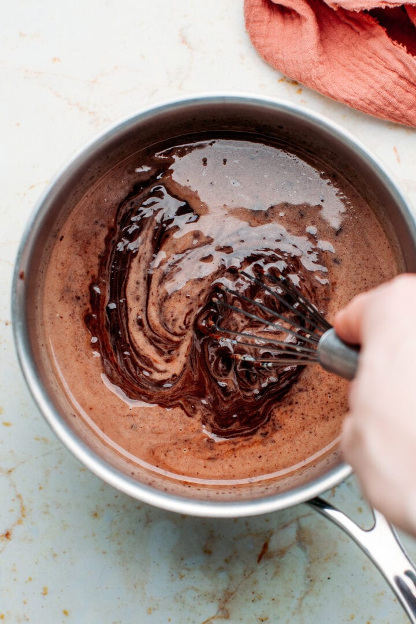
distance from camera to the whisk, in inches? about 15.6 in
